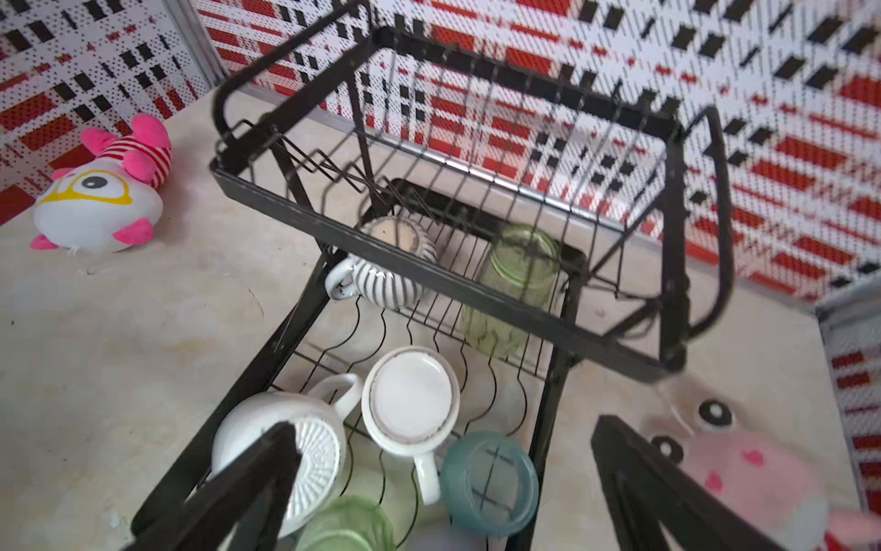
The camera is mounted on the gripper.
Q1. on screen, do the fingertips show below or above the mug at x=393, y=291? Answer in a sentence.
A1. The fingertips appear below the mug at x=393, y=291 in the camera image.

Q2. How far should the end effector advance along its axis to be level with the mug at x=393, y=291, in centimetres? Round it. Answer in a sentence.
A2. Looking down the gripper's axis, the fingertips are behind the mug at x=393, y=291 by 23 cm.

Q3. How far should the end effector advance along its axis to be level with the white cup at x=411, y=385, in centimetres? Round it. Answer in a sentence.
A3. Looking down the gripper's axis, the fingertips are behind the white cup at x=411, y=385 by 13 cm.

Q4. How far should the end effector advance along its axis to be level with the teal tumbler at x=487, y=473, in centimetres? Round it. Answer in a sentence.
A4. Looking down the gripper's axis, the fingertips are behind the teal tumbler at x=487, y=473 by 8 cm.

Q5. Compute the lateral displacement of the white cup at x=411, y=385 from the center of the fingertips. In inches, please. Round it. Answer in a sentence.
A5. Centering the tool tip on the white cup at x=411, y=385 calls for a sideways translation of 1 in left.

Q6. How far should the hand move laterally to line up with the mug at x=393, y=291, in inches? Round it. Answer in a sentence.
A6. The side offset from the fingertips to the mug at x=393, y=291 works out to 2 in left.

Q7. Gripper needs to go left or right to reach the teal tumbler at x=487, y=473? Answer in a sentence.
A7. For alignment with the teal tumbler at x=487, y=473, the direction of travel is right.

